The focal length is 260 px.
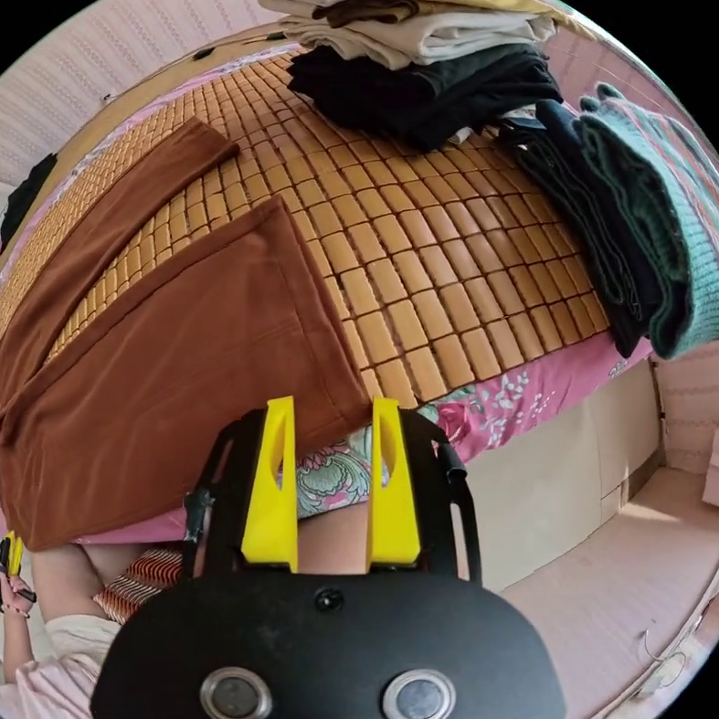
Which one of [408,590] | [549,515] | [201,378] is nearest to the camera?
[408,590]

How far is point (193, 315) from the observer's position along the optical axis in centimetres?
18.5

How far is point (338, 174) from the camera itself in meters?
0.219

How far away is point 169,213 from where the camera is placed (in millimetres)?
224

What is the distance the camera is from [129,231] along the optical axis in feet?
0.713

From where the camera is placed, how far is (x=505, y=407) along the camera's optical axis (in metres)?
0.184

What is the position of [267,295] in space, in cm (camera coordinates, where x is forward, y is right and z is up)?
(18.3, -6.8, 4.9)

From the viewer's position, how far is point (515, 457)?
659mm

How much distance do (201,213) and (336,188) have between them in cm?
14.1

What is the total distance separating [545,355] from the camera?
0.596 feet

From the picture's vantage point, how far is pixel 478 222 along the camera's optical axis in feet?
0.675

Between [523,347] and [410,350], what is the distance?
92 mm

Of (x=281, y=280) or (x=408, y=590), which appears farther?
(x=281, y=280)

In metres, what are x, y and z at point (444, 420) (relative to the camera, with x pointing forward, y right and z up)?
(0.181, 0.063, -0.043)

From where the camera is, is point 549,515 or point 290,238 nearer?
point 290,238

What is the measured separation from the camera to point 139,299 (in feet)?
0.630

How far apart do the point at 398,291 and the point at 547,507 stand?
35.02 inches

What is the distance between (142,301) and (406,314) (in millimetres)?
243

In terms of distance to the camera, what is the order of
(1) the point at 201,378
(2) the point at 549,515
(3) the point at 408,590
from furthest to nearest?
(2) the point at 549,515 → (1) the point at 201,378 → (3) the point at 408,590

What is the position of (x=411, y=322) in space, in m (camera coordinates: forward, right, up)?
(0.189, 0.038, 0.027)

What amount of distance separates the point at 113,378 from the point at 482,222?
1.241 feet

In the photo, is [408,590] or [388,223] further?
[388,223]

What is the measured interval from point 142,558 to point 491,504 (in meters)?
0.893
